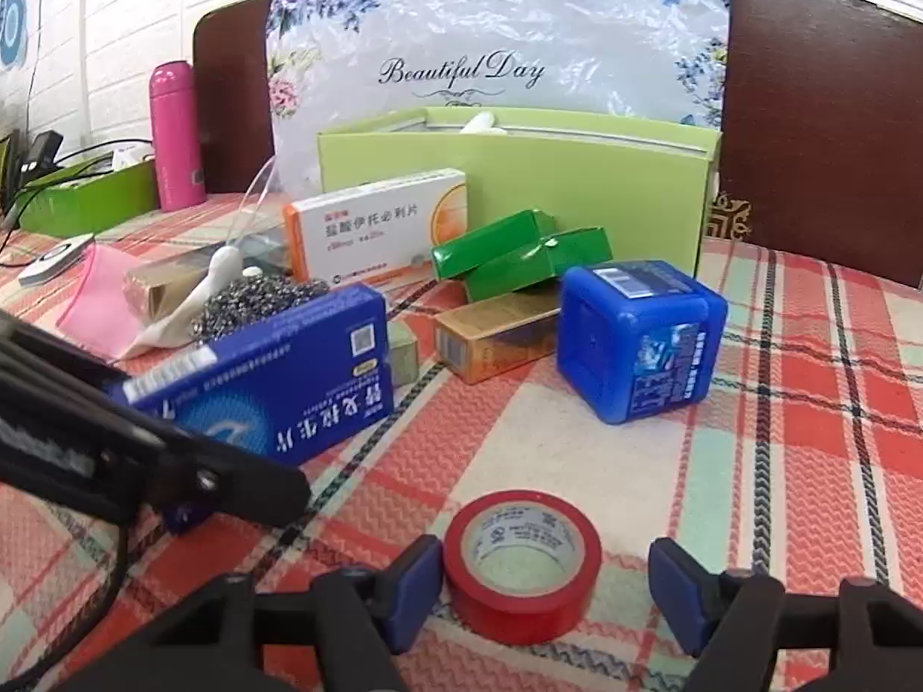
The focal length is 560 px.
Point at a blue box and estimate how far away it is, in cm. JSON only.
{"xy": [639, 327], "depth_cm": 20.9}
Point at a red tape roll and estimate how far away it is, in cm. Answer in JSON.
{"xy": [519, 553], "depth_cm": 17.6}
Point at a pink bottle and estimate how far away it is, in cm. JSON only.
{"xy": [172, 82], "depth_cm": 46.2}
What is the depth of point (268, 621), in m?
0.08
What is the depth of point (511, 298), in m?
0.28
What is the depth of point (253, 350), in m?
0.17
